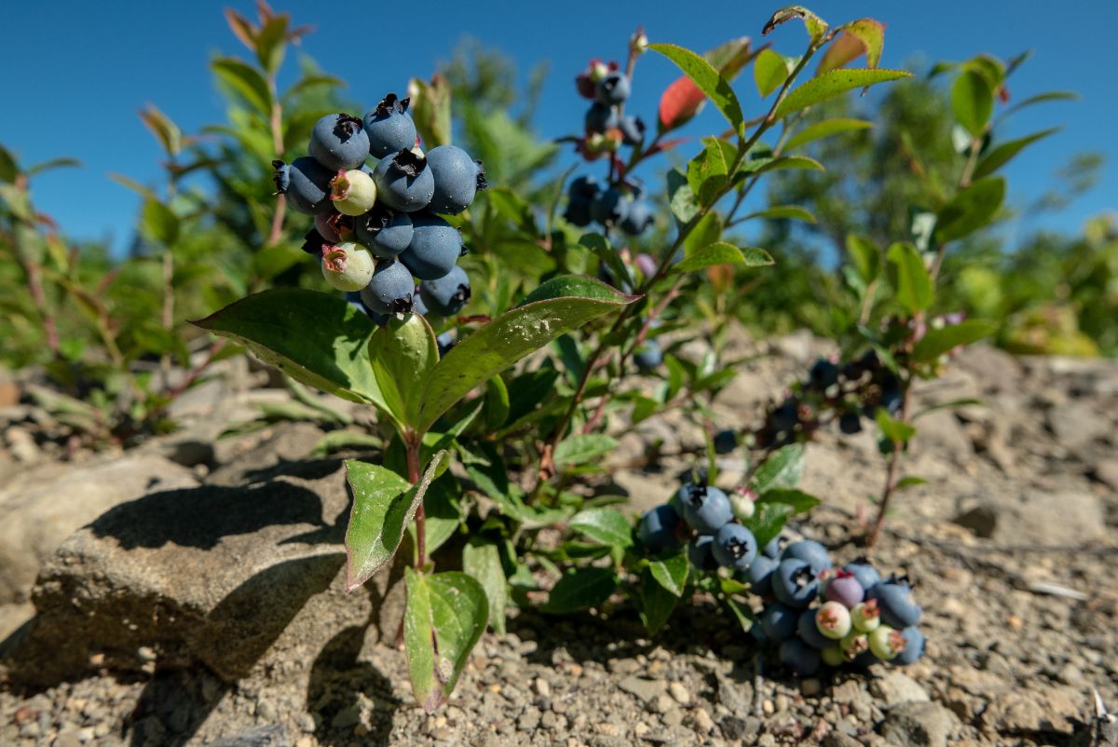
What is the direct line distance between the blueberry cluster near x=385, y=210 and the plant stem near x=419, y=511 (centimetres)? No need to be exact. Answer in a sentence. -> The estimated distance from the plant stem near x=419, y=511 to the blueberry cluster near x=385, y=210 is 5 cm.
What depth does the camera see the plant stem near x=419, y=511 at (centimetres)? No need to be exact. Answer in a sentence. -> The photo places the plant stem near x=419, y=511 at a depth of 13 cm.
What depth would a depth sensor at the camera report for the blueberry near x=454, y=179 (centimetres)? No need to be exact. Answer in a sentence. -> The distance from the camera to the blueberry near x=454, y=179 is 10 cm.
